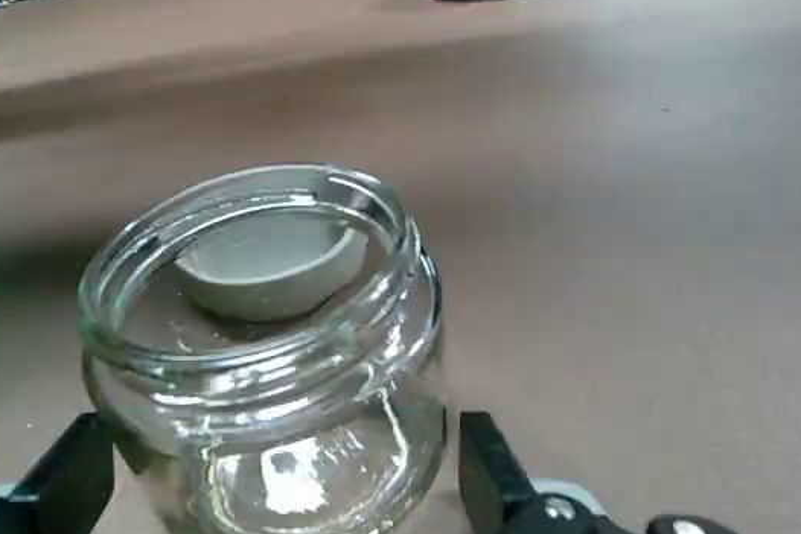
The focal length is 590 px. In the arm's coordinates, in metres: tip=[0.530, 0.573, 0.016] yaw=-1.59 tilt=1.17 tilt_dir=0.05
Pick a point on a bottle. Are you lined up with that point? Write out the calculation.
Bottle: at (264, 371)
Going straight down, the gripper lands at: (300, 459)
Offset right in the picture ≈ 0.003 m
Offset up in the picture ≈ -0.024 m (measured parallel to the ground, though from here the point appears above the landing spot)
Picture right, in the arm's axes = (cos(yaw), sin(yaw)) = (cos(-1.59), sin(-1.59)) = (-0.019, -1.000)
Picture up, in the arm's axes = (-sin(yaw), cos(yaw)) = (1.000, -0.019)
Move = offset right × picture right + offset up × picture up = 0.003 × (-0.019, -1.000) + (-0.024) × (1.000, -0.019) = (-0.024, -0.003) m
Goal = tip + move = (0.530, 0.573) + (-0.024, -0.003) = (0.506, 0.570) m
Distance to move = √((-0.024)² + (-0.003)²) = 0.024 m
Lined up (within 0.02 m)? 0.024 ≥ 0.02, so no
